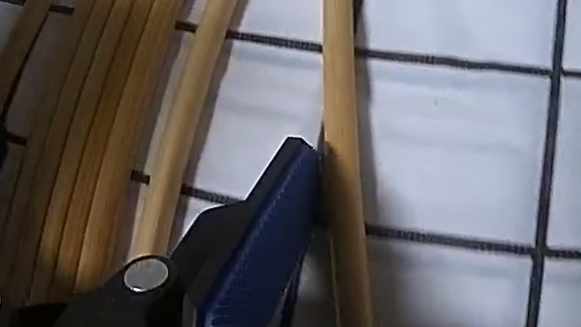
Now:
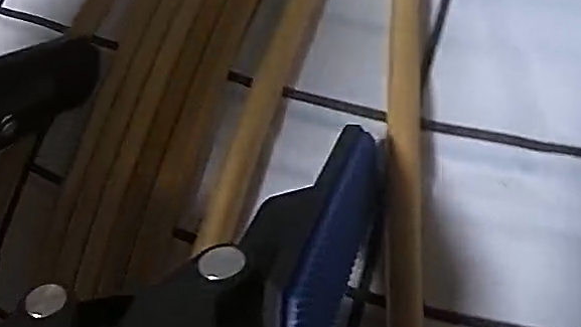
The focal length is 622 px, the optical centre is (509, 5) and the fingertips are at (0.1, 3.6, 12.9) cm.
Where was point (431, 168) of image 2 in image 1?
[367, 93]
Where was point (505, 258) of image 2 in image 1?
[443, 172]
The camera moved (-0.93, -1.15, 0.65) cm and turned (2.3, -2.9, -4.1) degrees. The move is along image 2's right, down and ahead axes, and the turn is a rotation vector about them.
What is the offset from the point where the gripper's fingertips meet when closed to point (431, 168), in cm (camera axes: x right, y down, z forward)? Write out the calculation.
Same point in image 1: (367, 93)
Lens distortion: small
With the camera's turn undone = (367, 93) rotated by (-2.3, 2.9, 4.1) degrees = (392, 108)
Parallax in y = 108 − 168 = -60 px
Pixels from centre = 108 − 5 = 103 px
Depth = (focal length × move down − pixels from centre × move ahead) ÷ parallax = (622 × (-1.15) − 103 × 0.65) ÷ (-60) = (-715.3 − 66.95) ÷ (-60) = -782.25 ÷ (-60) = 13.0 cm
Right of the camera = (x − centre x) × depth ÷ focal length = (431 − 509) × 13.0 ÷ 622 = -1.6 cm
Down from the camera = (y − centre y) × depth ÷ focal length = (168 − 5) × 13.0 ÷ 622 = 3.4 cm
From the fingertips = (right, down, depth) − fingertips = (-1.6, 3.4, 13.0) − (0.1, 3.6, 12.9) = (-1.7, -0.2, 0.1) cm
Would closing now pinch that exact spot? yes
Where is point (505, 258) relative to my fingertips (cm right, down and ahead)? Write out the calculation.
Same point in image 1: (443, 172)
Lens distortion: too large to triangulate
Depth by eye ≈ 11.5 cm
Right of the camera ≈ -0.1 cm
Down from the camera ≈ 5.0 cm
From the fingertips = (right, down, depth) − fingertips = (-0.1, 5.0, 11.5) − (0.1, 3.6, 12.9) = (-0.2, 1.4, -1.4) cm
Would closing now pinch that exact spot? yes
